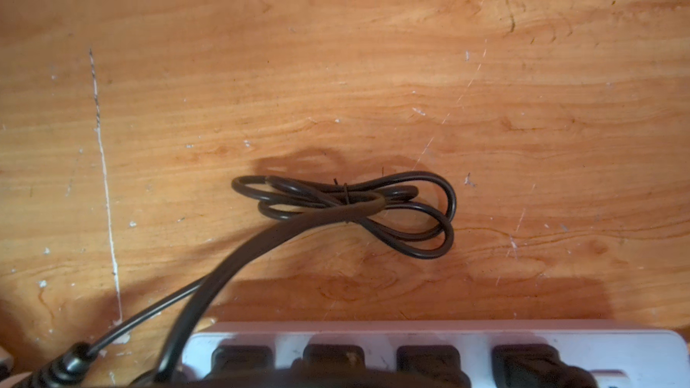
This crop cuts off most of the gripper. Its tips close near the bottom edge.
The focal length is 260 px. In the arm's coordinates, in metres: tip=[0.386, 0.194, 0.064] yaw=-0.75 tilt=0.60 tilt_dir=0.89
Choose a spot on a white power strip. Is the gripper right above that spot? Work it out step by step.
White power strip: at (621, 343)
Where the gripper would land: (331, 349)
Error right in the image ≈ 0.130 m
Error up in the image ≈ 0.004 m
Image right, in the arm's axes = (cos(yaw), sin(yaw)) = (cos(-0.75), sin(-0.75)) = (0.732, -0.682)
Image up, in the arm's axes = (-sin(yaw), cos(yaw)) = (0.682, 0.732)
Move = error right * image right + error up * image up = 0.130 * (0.732, -0.682) + 0.004 * (0.682, 0.732) = (0.098, -0.086) m
Target = tip + move = (0.386, 0.194) + (0.098, -0.086) = (0.484, 0.108) m
Distance to move = sqrt(0.098^2 + (-0.086)^2) = 0.130 m
Lined up (within 0.02 m)? 0.130 >= 0.02, so no
